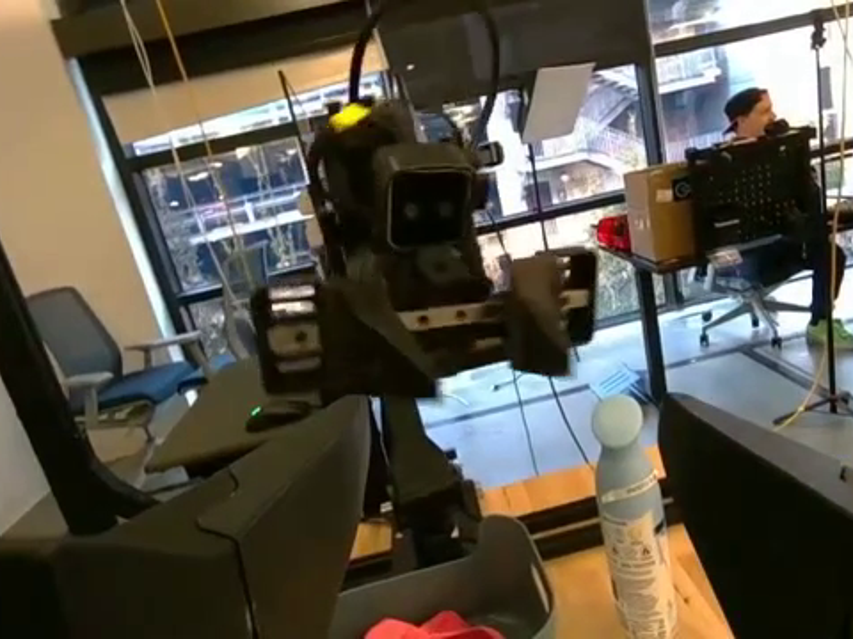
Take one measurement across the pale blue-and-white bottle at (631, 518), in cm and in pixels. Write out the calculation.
True size ≈ 5.6 cm
Edges: (602, 523), (663, 514)
Size in the image = √((663 − 602)² + (523 − 514)²) = 62 px
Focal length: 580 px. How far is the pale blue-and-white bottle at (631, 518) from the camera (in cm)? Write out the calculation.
Depth = focal length × true size / size in the image = 580 × 5.6 / 62 = 52.4 cm
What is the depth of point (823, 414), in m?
2.455
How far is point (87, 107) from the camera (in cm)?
317.1
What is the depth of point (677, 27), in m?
3.449
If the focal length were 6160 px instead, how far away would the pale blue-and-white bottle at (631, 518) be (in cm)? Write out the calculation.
Depth = focal length × true size / size in the image = 6160 × 5.6 / 62 = 556.4 cm
